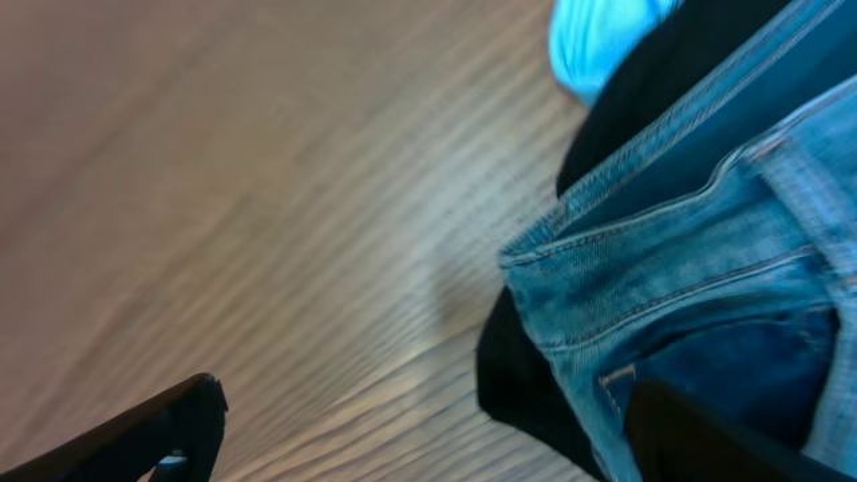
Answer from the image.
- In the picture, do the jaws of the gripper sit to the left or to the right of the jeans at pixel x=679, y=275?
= left
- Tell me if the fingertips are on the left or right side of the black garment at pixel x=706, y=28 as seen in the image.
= left
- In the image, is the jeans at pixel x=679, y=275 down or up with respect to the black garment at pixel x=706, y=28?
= down
